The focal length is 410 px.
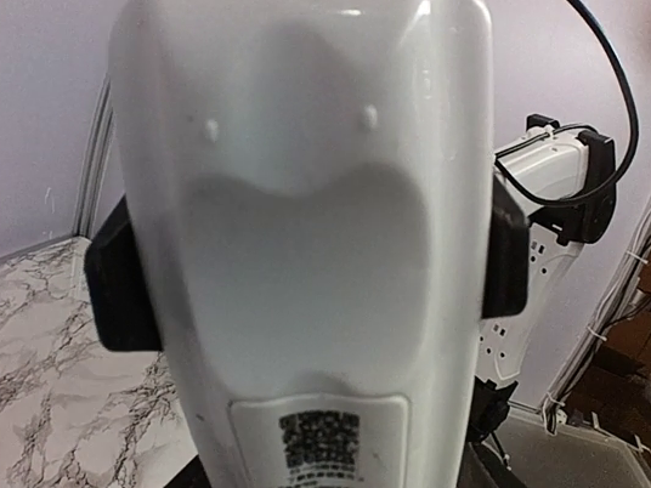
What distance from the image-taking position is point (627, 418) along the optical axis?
1464 millimetres

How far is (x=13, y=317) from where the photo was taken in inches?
17.26

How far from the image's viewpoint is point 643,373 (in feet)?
5.436

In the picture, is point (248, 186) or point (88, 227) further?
point (88, 227)

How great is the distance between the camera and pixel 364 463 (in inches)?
2.06

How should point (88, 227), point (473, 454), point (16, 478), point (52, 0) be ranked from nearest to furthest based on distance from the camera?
point (473, 454) → point (16, 478) → point (52, 0) → point (88, 227)

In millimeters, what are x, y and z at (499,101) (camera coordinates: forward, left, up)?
(593, -278, 232)

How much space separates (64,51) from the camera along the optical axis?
1.797ft

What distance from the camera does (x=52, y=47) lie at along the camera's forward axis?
0.519 m

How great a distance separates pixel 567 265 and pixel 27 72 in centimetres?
79.0

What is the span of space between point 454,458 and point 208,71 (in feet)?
0.223

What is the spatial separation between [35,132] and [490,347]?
29.76 inches

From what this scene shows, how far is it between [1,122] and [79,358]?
0.386 m

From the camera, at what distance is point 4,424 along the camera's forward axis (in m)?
0.295

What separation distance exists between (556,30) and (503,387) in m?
0.565

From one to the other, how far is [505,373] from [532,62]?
486mm

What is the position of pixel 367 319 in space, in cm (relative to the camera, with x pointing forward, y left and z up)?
(4.6, -0.5, -0.9)

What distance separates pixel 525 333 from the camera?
0.410m

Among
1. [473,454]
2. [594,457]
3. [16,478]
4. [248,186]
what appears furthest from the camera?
[594,457]

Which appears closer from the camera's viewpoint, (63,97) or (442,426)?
(442,426)

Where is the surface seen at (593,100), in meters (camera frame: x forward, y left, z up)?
(0.557, -0.445, 0.245)

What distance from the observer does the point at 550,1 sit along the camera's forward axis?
533mm

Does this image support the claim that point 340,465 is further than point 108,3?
No
